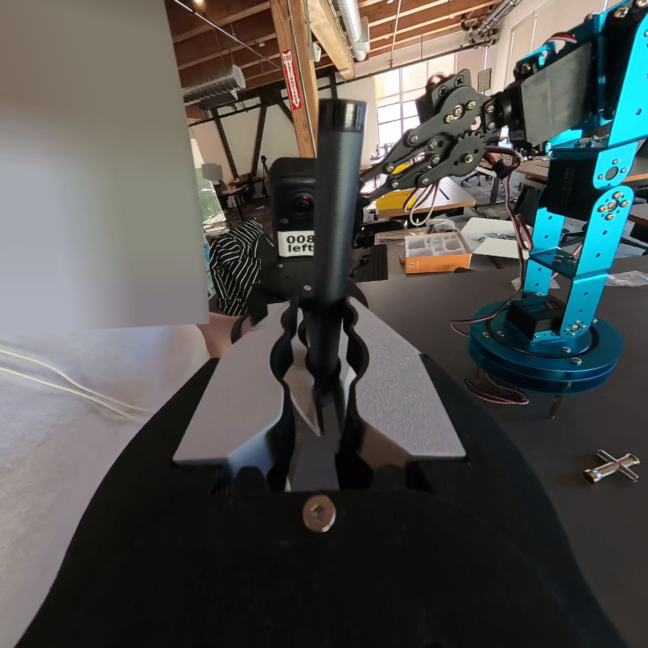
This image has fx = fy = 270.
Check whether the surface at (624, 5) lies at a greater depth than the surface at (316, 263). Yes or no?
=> Yes.
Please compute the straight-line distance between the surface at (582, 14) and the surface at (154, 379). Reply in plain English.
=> A straight line from the surface at (582, 14) to the surface at (154, 379) would be 779.1 cm long.
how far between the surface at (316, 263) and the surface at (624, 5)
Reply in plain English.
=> Between the surface at (316, 263) and the surface at (624, 5), the distance is 22.4 cm.
